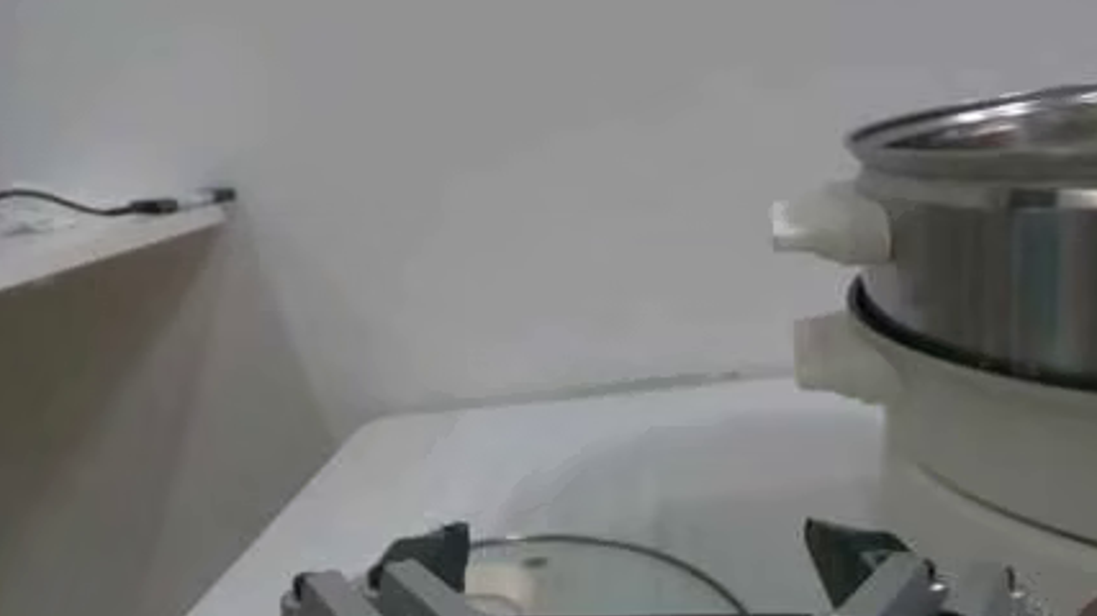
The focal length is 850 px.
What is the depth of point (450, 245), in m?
0.715
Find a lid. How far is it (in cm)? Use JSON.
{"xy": [545, 576], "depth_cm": 45.7}
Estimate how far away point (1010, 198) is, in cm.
25.2
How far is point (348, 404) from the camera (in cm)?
76.8
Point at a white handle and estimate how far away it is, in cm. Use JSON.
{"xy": [831, 224], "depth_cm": 32.4}
